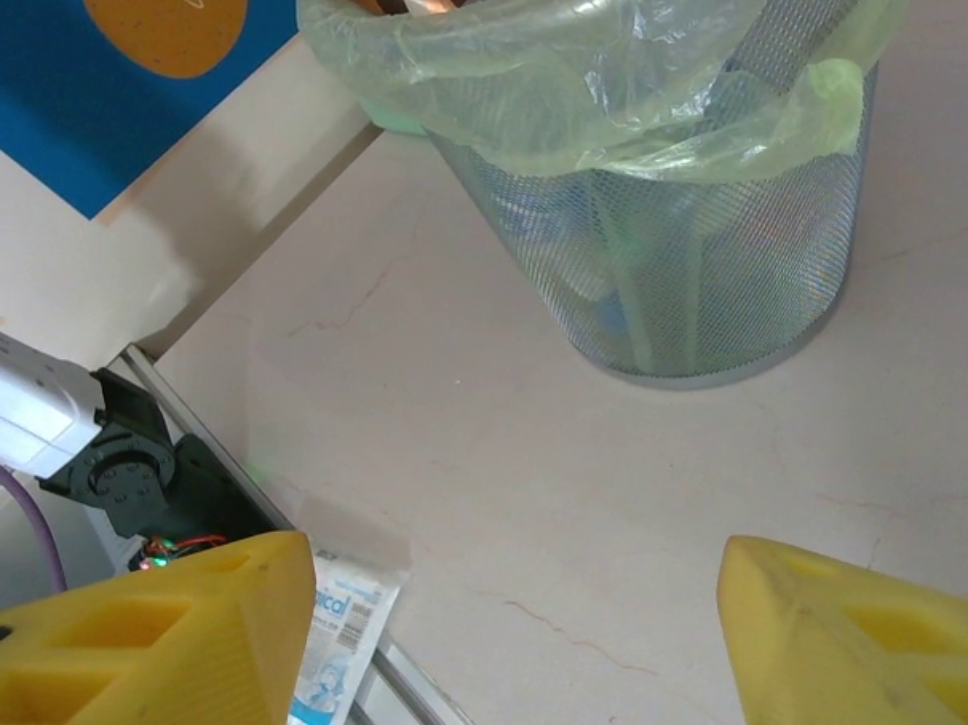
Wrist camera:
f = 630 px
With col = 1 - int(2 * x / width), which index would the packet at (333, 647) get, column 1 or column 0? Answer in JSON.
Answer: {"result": "column 1"}
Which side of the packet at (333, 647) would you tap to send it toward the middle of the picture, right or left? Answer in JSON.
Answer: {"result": "left"}
